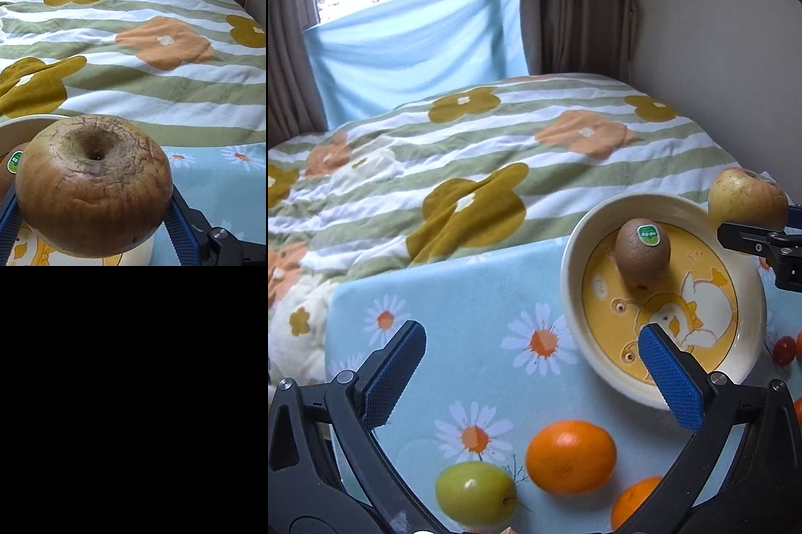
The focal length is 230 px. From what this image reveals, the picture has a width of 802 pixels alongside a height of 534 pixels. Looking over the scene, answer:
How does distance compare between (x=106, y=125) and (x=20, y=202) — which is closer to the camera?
(x=20, y=202)

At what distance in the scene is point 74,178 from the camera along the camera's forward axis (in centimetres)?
7.6

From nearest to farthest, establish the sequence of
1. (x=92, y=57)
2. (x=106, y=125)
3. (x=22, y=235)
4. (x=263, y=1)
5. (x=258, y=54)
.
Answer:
(x=106, y=125) → (x=22, y=235) → (x=92, y=57) → (x=258, y=54) → (x=263, y=1)

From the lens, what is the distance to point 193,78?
0.543 metres

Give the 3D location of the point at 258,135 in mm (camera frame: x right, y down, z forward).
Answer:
(286, 6, 454)

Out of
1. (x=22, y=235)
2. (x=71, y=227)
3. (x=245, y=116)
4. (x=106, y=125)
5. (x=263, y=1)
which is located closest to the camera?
(x=71, y=227)

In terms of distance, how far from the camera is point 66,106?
0.463 m

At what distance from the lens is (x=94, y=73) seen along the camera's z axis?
0.500m

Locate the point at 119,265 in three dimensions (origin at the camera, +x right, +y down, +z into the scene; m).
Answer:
(-0.007, 0.106, 0.157)

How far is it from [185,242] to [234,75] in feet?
1.875

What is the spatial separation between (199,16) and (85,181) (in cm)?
82.9

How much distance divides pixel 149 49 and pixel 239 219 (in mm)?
499

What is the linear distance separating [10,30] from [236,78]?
2.398ft

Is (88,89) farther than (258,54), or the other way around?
(258,54)

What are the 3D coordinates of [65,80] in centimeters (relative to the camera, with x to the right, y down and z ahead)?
(-15.3, -12.2, 48.6)

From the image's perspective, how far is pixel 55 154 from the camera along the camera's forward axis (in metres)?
0.083

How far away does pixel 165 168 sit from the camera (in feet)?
0.305

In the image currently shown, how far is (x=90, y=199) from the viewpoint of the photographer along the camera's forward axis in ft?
0.241

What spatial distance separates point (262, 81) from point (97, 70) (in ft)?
1.450

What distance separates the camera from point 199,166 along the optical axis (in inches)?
8.83

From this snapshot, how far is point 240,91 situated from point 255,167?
0.353 m

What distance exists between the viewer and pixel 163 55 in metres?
0.569

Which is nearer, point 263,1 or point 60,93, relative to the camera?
point 60,93
